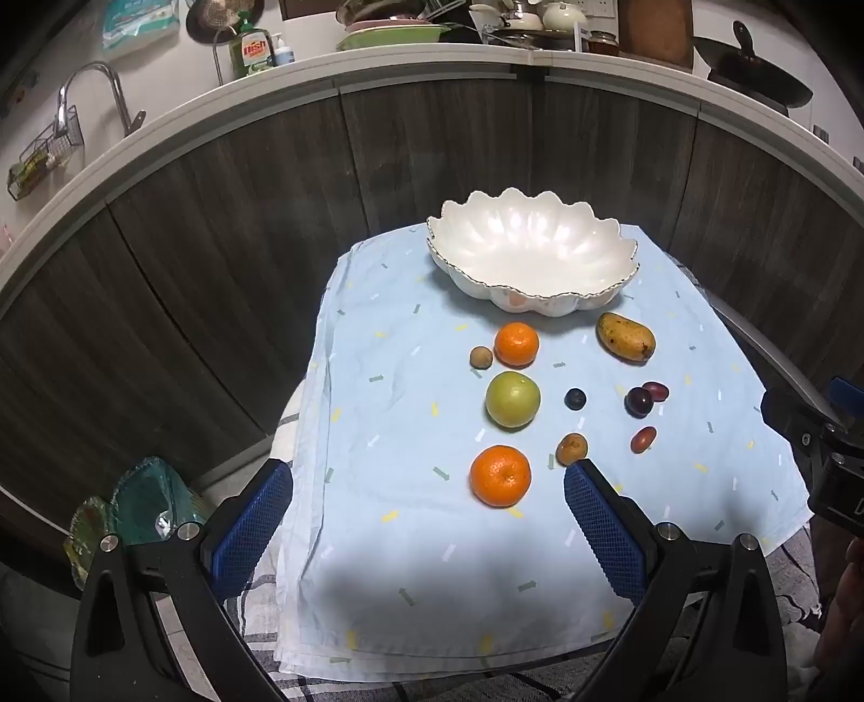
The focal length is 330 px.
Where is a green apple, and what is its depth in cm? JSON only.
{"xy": [511, 393], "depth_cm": 26.3}
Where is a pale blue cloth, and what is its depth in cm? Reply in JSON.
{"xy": [415, 568], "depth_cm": 21.4}
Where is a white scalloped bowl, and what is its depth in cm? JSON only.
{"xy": [520, 252], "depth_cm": 45.9}
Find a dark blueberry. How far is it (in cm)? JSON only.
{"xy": [574, 398], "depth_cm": 28.9}
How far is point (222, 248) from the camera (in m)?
0.431
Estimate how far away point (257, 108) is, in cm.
31.9
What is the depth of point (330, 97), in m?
0.367
